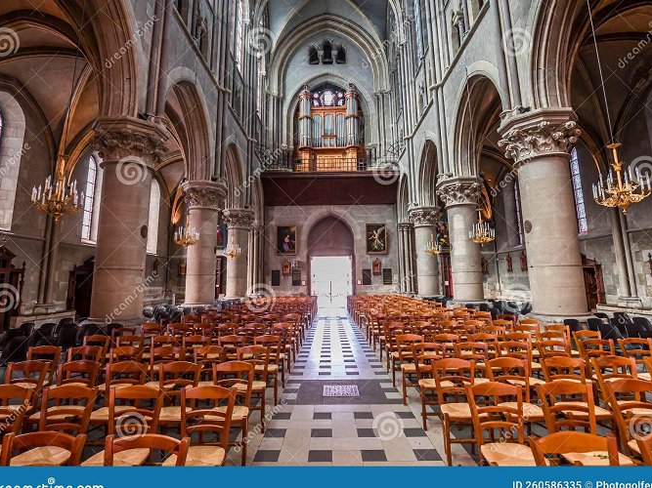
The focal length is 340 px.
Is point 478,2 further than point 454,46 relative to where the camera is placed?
No

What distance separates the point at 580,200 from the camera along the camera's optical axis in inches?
654

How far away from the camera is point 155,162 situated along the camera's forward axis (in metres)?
8.73

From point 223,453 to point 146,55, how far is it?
982 cm

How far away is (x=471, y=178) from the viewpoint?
1282 cm

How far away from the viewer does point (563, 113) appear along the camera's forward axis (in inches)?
302

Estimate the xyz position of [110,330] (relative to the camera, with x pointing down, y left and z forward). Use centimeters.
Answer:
(191, 476, 741)

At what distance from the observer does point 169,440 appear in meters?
2.01

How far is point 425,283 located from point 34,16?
59.8 feet

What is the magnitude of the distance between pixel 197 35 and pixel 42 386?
13.3m

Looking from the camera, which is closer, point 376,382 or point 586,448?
point 586,448

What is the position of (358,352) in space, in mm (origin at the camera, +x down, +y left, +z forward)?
(2895, -854, 8925)

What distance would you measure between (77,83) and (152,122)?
349 inches

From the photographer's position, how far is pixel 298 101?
29.6 meters

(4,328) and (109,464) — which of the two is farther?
(4,328)

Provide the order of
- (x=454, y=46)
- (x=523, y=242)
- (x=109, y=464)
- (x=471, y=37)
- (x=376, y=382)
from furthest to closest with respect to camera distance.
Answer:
(x=523, y=242) → (x=454, y=46) → (x=471, y=37) → (x=376, y=382) → (x=109, y=464)

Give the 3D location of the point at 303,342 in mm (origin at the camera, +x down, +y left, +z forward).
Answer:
(3142, 721, 10738)

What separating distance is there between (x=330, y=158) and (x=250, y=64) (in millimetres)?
9510

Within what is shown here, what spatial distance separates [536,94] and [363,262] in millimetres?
17374

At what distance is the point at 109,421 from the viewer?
284 centimetres

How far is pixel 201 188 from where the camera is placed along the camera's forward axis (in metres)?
12.8

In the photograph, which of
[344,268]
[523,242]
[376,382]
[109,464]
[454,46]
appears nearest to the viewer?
[109,464]

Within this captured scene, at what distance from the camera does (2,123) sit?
1287cm
